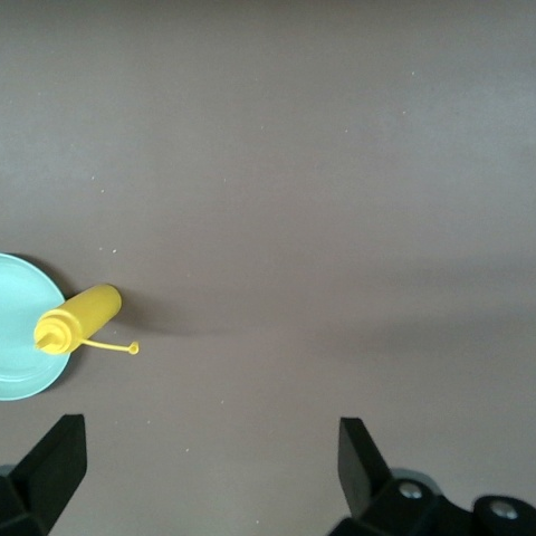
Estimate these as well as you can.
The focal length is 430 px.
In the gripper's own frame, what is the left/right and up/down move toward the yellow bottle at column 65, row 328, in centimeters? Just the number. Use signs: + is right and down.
[-16.3, 2.8]

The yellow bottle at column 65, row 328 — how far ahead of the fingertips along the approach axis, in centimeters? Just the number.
25.9

